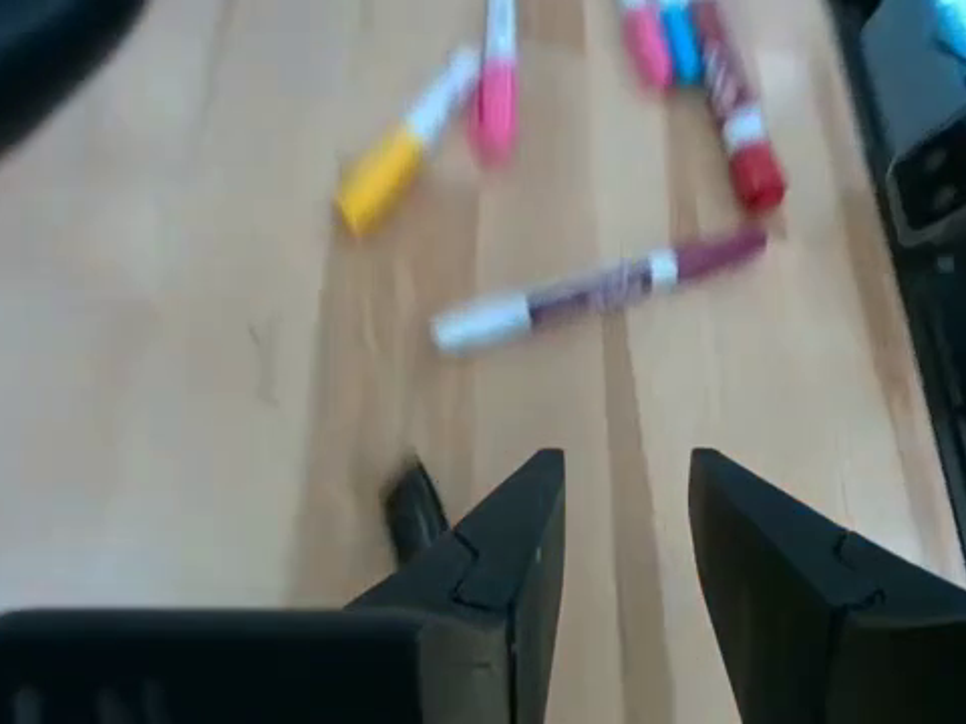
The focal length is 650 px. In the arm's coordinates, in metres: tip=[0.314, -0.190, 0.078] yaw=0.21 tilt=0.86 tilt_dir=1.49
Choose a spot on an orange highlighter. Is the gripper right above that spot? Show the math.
Orange highlighter: at (381, 173)
Spot straight below the gripper: (513, 569)
Gap right in the picture: about -0.051 m
Gap up in the picture: about 0.114 m
Picture right, in the arm's axes = (cos(yaw), sin(yaw)) = (cos(0.21), sin(0.21)) = (0.978, 0.208)
Picture up, in the arm's axes = (-sin(yaw), cos(yaw)) = (-0.208, 0.978)
Move = gap right * picture right + gap up * picture up = -0.051 * (0.978, 0.208) + 0.114 * (-0.208, 0.978) = (-0.074, 0.101) m
Goal = tip + move = (0.314, -0.190) + (-0.074, 0.101) = (0.240, -0.089) m
Length of the move = sqrt((-0.074)^2 + 0.101^2) = 0.125 m
Lined up (within 0.02 m)? 0.125 >= 0.02, so no
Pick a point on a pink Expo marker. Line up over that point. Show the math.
Pink Expo marker: at (494, 117)
Spot straight below the gripper: (513, 569)
Gap right in the picture: about -0.018 m
Gap up in the picture: about 0.149 m
Picture right, in the arm's axes = (cos(yaw), sin(yaw)) = (cos(0.21), sin(0.21)) = (0.978, 0.208)
Picture up, in the arm's axes = (-sin(yaw), cos(yaw)) = (-0.208, 0.978)
Move = gap right * picture right + gap up * picture up = -0.018 * (0.978, 0.208) + 0.149 * (-0.208, 0.978) = (-0.049, 0.142) m
Goal = tip + move = (0.314, -0.190) + (-0.049, 0.142) = (0.265, -0.048) m
Length of the move = sqrt((-0.049)^2 + 0.142^2) = 0.150 m
Lined up to begin with (within 0.02 m)? 0.150 >= 0.02, so no
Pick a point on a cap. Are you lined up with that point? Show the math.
Cap: at (471, 328)
Spot straight below the gripper: (513, 569)
Gap right in the picture: about -0.018 m
Gap up in the picture: about 0.068 m
Picture right, in the arm's axes = (cos(yaw), sin(yaw)) = (cos(0.21), sin(0.21)) = (0.978, 0.208)
Picture up, in the arm's axes = (-sin(yaw), cos(yaw)) = (-0.208, 0.978)
Move = gap right * picture right + gap up * picture up = -0.018 * (0.978, 0.208) + 0.068 * (-0.208, 0.978) = (-0.032, 0.063) m
Goal = tip + move = (0.314, -0.190) + (-0.032, 0.063) = (0.282, -0.127) m
Length of the move = sqrt((-0.032)^2 + 0.063^2) = 0.071 m
Lined up (within 0.02 m)? 0.071 >= 0.02, so no
